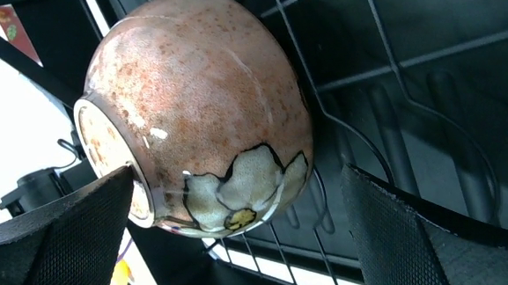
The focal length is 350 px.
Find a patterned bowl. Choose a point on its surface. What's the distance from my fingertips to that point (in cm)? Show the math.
Where the fingertips would meet: pixel (238, 161), depth ≈ 14.9 cm
Patterned bowl: pixel (192, 100), depth ≈ 12.3 cm
Ahead = object depth - fingertip depth = 12.3 - 14.9 = -2.6 cm
Right of the fingertips ≈ -1.6 cm
Down from the fingertips ≈ -2.5 cm
Straight-line distance = sqrt(ahead^2 + right^2 + down^2) = sqrt((-2.6)^2 + (-1.6)^2 + (-2.5)^2) = 3.9 cm
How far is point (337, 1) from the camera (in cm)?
15.5
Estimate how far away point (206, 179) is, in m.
0.126
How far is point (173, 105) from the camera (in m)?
0.124
